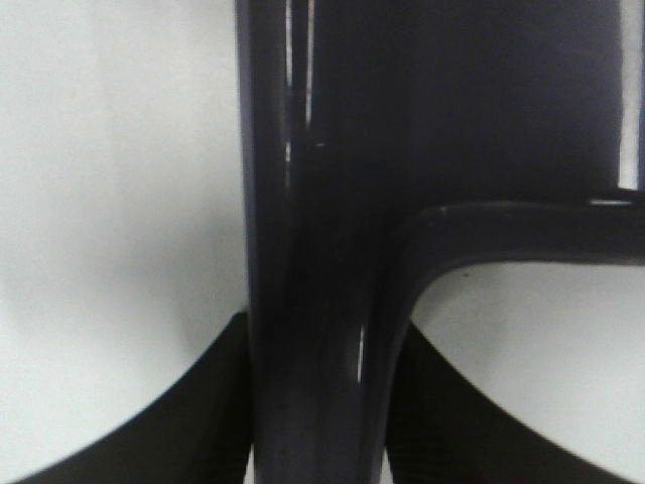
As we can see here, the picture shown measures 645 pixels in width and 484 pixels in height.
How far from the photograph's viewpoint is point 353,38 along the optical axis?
0.098 meters

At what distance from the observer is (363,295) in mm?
120

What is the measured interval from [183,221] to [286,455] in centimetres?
6.9

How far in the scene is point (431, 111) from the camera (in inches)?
4.08

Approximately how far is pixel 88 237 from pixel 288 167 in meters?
0.050

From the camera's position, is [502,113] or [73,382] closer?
[502,113]

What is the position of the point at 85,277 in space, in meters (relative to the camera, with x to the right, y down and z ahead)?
(-0.056, 0.014, 0.120)

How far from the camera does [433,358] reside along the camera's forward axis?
0.095 meters

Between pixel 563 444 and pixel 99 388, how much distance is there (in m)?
0.131

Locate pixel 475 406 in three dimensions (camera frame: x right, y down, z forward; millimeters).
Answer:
(25, 30, 80)

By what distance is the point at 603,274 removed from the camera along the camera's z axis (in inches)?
4.76

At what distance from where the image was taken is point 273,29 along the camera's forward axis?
0.321ft

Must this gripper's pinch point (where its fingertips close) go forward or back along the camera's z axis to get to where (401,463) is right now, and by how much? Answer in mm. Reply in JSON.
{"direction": "back", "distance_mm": 23}

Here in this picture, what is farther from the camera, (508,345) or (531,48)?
(508,345)

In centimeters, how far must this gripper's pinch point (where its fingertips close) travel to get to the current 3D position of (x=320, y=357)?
0.5

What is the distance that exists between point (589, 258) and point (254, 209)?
0.079 meters

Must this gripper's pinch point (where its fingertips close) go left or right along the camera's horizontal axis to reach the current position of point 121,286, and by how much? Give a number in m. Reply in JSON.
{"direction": "left", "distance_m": 0.048}

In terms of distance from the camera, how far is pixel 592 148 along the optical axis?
0.357 ft

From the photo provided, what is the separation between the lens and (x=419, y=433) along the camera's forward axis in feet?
0.278

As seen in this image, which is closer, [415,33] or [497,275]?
[415,33]

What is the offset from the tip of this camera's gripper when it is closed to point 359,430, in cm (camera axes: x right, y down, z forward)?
(1.0, 2.4, 1.3)

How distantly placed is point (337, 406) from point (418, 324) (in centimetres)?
3.1

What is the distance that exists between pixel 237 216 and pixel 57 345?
0.196 feet

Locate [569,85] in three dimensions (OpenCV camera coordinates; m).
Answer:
(0.051, -0.028, 0.103)

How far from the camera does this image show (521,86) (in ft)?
0.337
